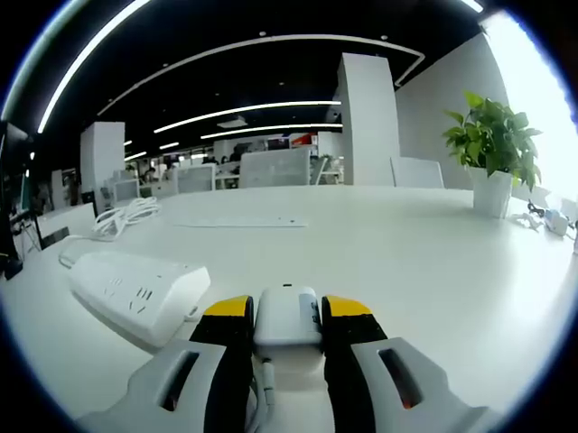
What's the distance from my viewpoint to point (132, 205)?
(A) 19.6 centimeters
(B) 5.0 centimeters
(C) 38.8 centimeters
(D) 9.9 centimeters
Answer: C
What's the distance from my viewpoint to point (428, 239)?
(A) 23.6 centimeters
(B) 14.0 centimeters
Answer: A
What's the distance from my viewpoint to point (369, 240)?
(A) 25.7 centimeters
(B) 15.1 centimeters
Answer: A
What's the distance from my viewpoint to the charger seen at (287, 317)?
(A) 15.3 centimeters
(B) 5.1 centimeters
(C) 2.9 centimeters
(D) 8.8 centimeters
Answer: D
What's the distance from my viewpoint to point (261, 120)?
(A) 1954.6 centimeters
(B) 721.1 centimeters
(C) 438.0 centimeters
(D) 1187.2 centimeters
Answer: C
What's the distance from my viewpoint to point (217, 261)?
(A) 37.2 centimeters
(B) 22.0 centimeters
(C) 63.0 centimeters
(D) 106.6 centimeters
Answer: B
